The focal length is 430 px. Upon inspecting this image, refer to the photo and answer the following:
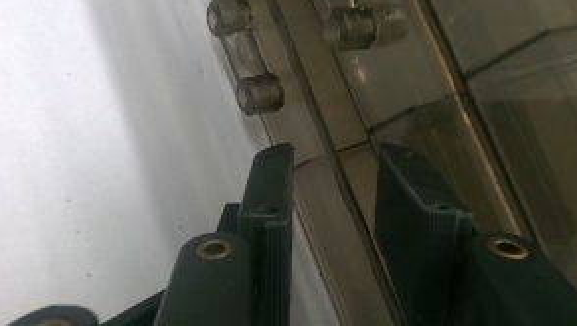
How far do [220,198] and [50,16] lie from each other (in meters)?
0.071

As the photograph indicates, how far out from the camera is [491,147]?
84mm

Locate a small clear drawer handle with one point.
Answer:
[244, 54]

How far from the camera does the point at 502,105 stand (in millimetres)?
80

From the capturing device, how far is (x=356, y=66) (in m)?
0.107

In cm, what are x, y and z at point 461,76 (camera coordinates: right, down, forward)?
(3.4, -1.7, 8.5)

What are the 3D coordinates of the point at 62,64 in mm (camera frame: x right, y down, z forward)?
(-63, -28, 119)

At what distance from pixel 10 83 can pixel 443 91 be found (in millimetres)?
108

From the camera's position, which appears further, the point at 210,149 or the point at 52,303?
the point at 210,149

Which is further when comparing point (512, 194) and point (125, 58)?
point (125, 58)

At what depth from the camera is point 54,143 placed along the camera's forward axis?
113 mm

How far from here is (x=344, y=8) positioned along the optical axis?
100mm

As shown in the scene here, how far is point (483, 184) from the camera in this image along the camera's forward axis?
0.286 ft

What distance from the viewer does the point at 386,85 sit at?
10.2 centimetres

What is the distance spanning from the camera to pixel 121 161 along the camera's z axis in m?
0.119

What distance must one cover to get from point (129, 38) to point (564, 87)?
11.4 centimetres

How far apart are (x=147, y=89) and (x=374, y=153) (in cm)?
7.1

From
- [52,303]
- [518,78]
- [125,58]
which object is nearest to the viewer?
[518,78]
